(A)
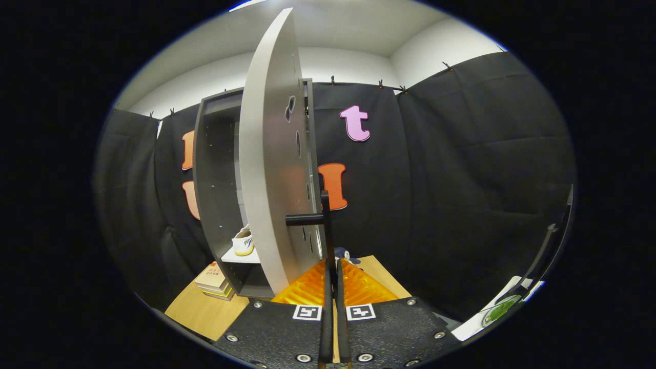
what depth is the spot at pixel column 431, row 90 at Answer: 0.700 metres
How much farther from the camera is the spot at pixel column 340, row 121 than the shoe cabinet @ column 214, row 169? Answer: 0.416 metres
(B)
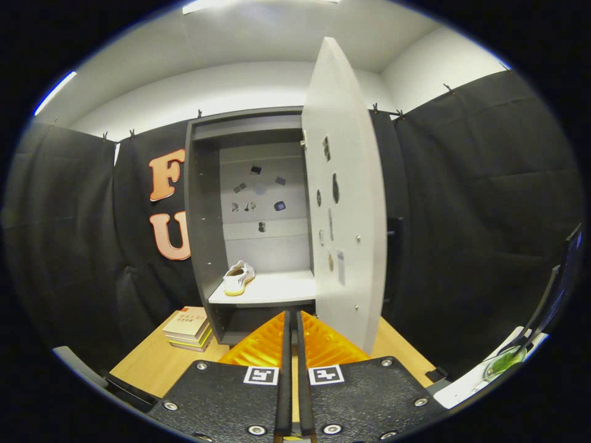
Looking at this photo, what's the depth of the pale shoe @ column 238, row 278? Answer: 0.566 metres
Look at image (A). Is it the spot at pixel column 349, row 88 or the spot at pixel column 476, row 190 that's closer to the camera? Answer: The spot at pixel column 476, row 190
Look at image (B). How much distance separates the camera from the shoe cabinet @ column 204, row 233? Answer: 0.578 metres
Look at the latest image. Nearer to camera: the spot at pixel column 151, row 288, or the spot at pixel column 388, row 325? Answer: The spot at pixel column 388, row 325
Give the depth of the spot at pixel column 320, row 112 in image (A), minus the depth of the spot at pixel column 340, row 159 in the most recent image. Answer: 0.646 metres
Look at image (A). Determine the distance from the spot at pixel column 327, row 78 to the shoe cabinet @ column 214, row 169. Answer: 1.006 metres
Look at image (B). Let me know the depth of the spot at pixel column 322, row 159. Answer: 0.329 metres
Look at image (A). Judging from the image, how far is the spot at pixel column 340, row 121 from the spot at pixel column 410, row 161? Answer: 0.528 metres
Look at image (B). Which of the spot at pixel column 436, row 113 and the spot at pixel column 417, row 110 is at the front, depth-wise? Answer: The spot at pixel column 436, row 113
